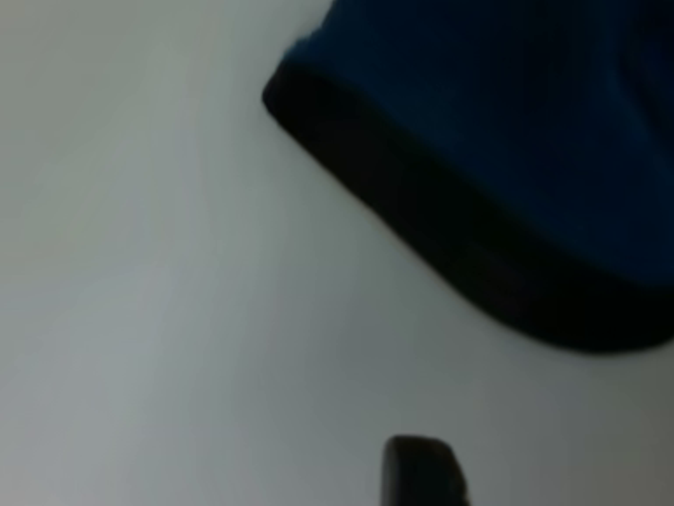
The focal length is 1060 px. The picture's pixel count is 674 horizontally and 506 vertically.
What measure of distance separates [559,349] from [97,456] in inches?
4.06

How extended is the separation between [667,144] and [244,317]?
0.10 m

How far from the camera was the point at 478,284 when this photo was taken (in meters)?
0.23

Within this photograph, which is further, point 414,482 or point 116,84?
point 116,84

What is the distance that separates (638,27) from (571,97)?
1.9 centimetres

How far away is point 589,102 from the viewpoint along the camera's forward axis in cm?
22.4

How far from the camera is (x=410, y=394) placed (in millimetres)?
236

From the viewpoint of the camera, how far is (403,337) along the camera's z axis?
23.5cm

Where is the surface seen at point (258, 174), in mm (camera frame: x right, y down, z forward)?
(-17, -17, 230)

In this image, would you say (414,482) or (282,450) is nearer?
(414,482)

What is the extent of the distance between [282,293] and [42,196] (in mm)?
56

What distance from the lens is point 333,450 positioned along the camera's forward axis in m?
0.24

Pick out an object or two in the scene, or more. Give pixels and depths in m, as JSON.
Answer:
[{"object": "rag", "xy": [564, 56], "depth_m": 0.222}]

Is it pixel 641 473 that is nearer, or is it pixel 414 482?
pixel 414 482

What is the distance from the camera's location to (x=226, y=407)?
233 millimetres

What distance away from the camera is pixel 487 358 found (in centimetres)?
23.7

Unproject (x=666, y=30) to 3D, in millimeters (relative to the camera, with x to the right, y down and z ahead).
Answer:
(66, -45, 223)

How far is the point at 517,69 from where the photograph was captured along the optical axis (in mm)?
222
